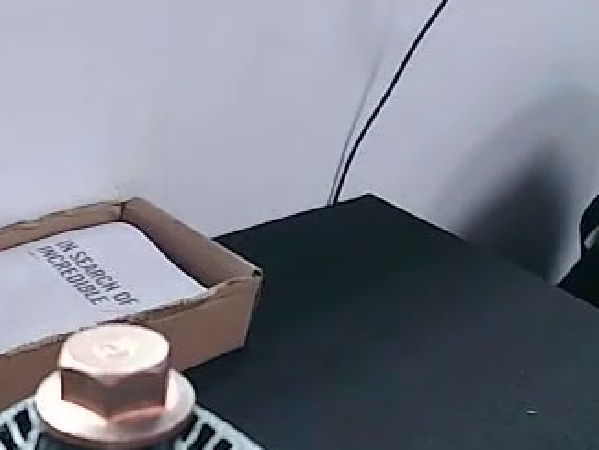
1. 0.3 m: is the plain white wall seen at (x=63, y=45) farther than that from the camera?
yep
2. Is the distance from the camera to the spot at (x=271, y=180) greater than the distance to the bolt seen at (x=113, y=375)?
yep
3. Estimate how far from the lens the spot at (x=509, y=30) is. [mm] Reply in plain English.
The distance from the camera to the spot at (x=509, y=30) is 1024 mm.
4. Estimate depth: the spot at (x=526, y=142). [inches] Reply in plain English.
The range from the camera to the spot at (x=526, y=142) is 47.0 in.
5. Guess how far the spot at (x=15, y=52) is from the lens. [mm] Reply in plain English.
From the lens, the spot at (x=15, y=52) is about 548 mm away.
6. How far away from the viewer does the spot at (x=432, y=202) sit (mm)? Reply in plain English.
Relative to the camera, the spot at (x=432, y=202) sits at a depth of 1077 mm.
